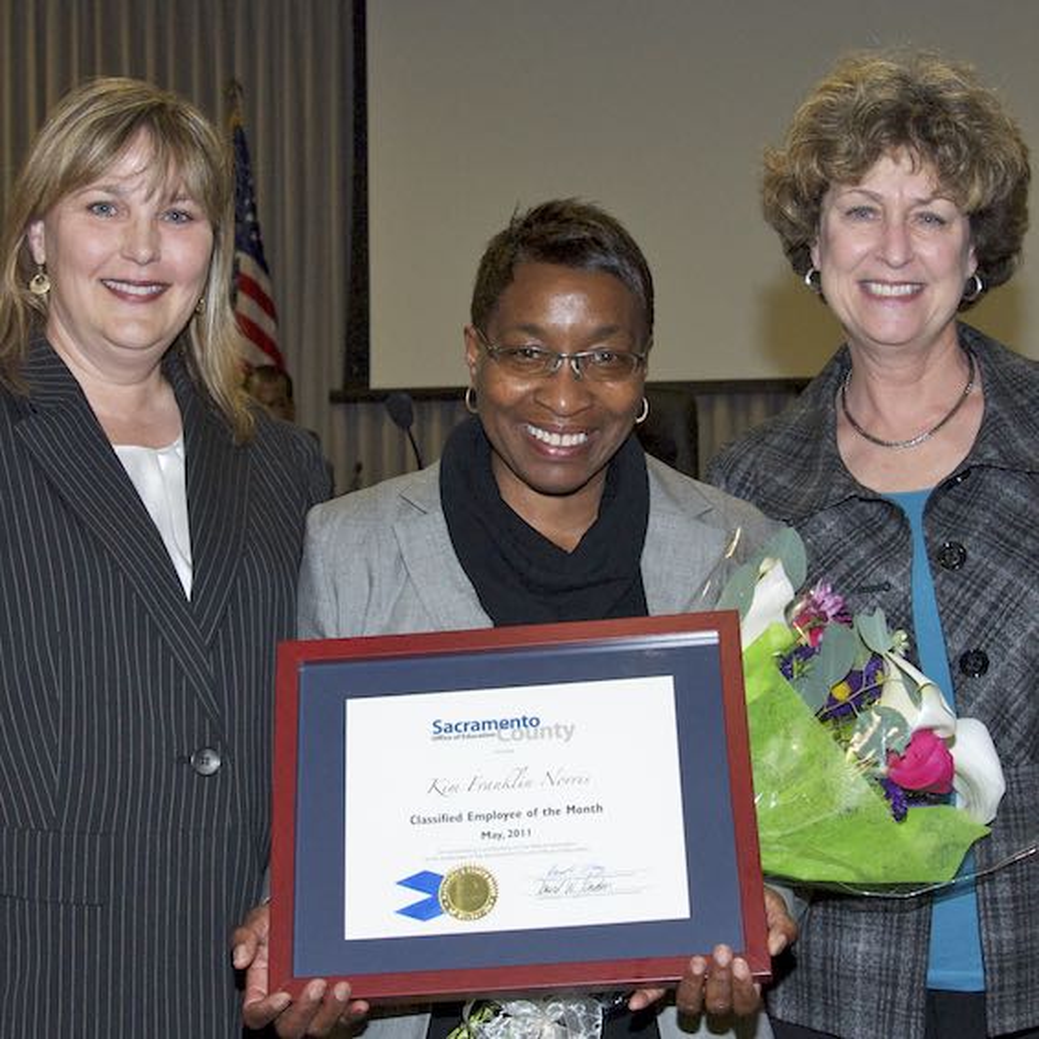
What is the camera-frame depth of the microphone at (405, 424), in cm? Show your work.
Edges: (394, 391), (420, 470)
Actual span parallel to the image plane ≈ 20.8 cm
Apparent span = sqrt((420 - 394)^2 + (470 - 391)^2) = 83 px
Focal length ≈ 1630 px
Distance from the camera = focal length * actual span / apparent span = 1630 * 20.8 / 83 = 408.5 cm
